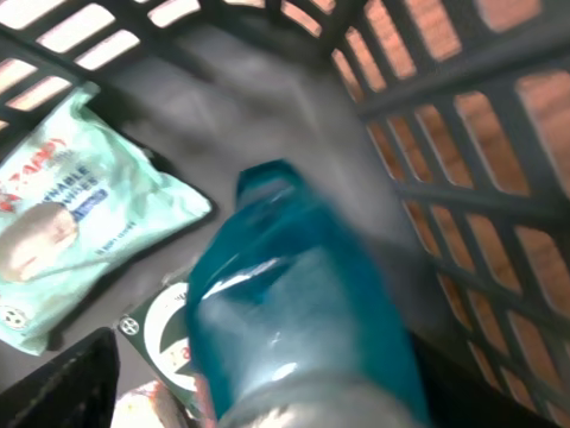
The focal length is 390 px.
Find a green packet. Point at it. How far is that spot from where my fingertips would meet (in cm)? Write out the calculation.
Where the fingertips would meet: at (242, 351), depth ≈ 9.5 cm
Green packet: at (75, 203), depth ≈ 16.6 cm
Ahead = object depth - fingertip depth = 16.6 - 9.5 = 7.1 cm
Right of the fingertips ≈ -7.3 cm
Down from the fingertips ≈ -3.8 cm
Distance = √(ahead² + right² + down²) = √(7.1² + (-7.3)² + (-3.8)²) = 10.9 cm
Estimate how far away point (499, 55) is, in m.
0.07
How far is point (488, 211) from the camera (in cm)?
10.6
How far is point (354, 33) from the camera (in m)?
0.13
